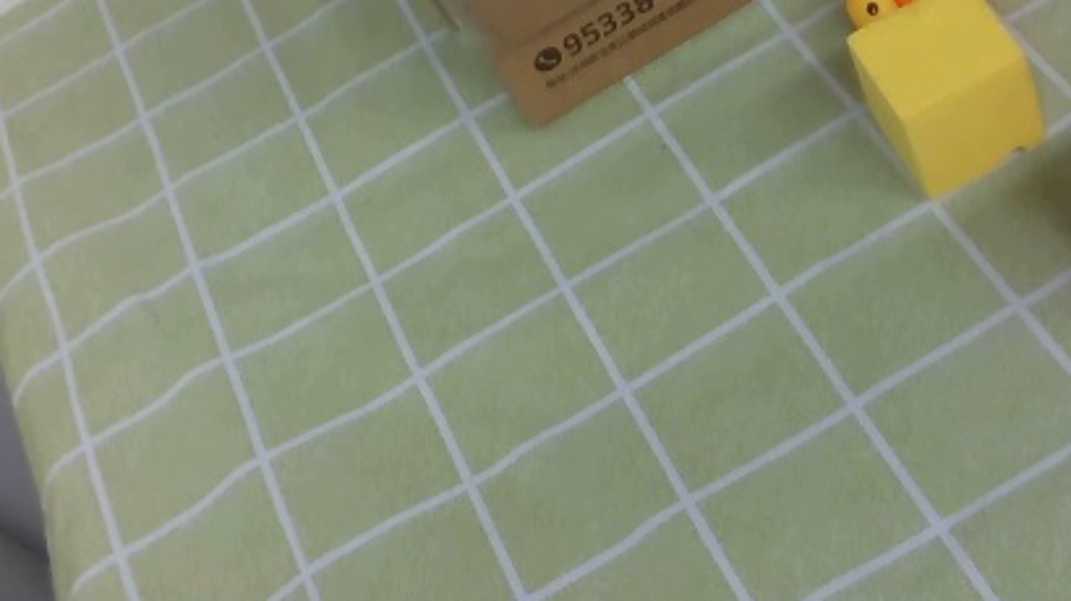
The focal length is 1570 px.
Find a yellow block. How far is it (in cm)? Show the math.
Location: (944, 69)
Opposite edges: (910, 6), (992, 170)
Apparent span = √((992 − 910)² + (170 − 6)²) = 183 px
Actual span ≈ 5.1 cm
Distance from the camera = focal length × actual span ÷ apparent span = 1570 × 5.1 ÷ 183 = 43.8 cm
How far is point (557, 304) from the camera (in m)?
0.460
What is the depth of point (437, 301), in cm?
47.4
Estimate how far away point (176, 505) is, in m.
0.460
